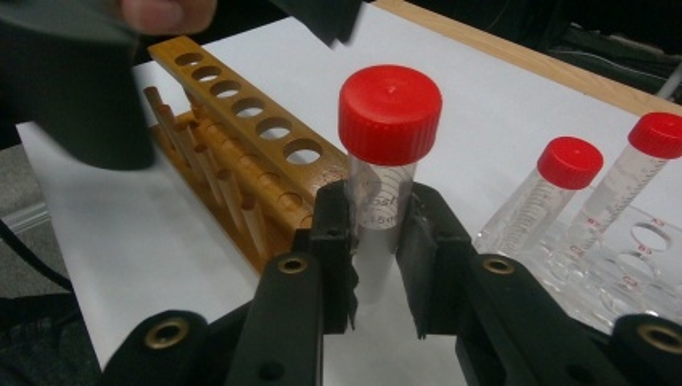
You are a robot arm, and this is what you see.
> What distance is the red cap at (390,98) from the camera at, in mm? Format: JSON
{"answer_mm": 57}
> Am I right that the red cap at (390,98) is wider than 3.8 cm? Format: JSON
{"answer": false}
